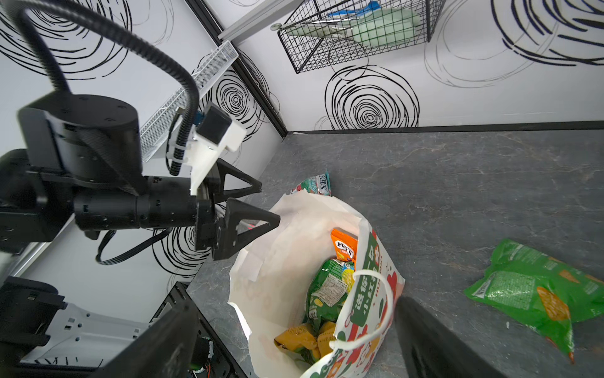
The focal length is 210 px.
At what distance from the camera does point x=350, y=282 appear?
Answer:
15.4 in from the camera.
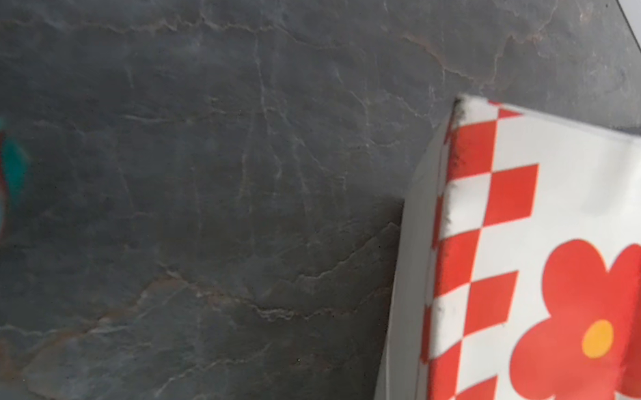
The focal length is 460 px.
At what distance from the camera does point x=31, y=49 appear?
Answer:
4.8 in from the camera.
